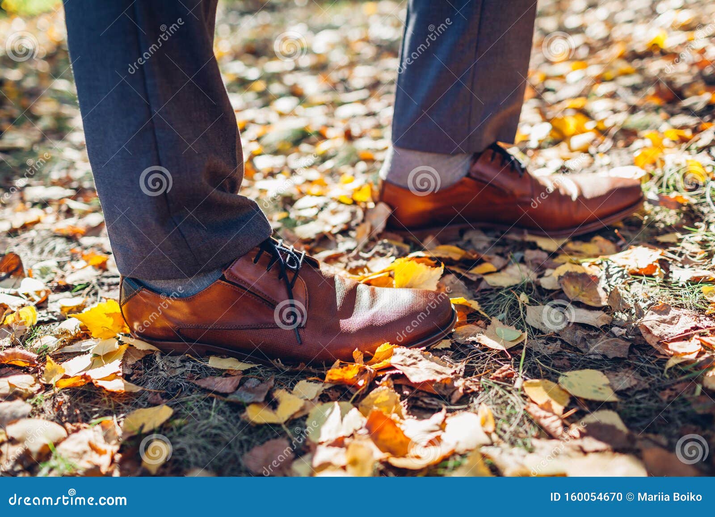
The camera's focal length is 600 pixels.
The span of the shoe sole near (266, 361) along its longest direction is 11 inches.
The actual length of the brown leather shoe near (285, 313) is close to 11 inches.
As for the shoe sole near (266, 361) and the fallen leaf near (90, 449), the farther away is the shoe sole.
Edge to edge, the brown leather shoe near (285, 313) spans 4 inches.
